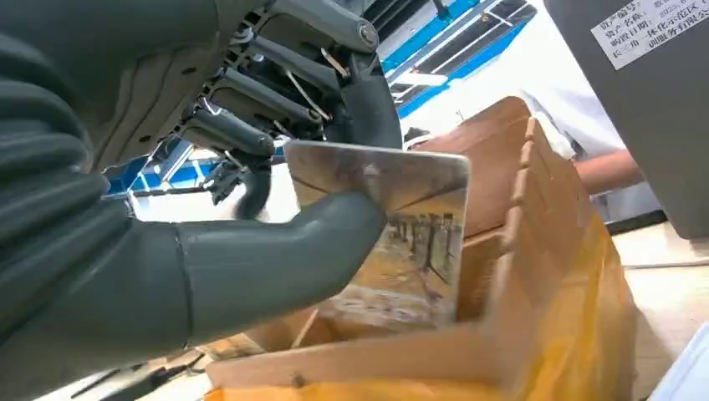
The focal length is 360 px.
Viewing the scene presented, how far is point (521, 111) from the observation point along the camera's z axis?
0.629 ft

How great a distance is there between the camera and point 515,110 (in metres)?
0.19

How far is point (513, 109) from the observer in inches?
7.67

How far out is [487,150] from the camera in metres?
0.20

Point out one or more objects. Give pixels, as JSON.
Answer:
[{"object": "card", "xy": [402, 242]}]

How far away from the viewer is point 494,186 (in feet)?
0.69

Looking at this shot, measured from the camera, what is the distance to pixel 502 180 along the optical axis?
0.672ft
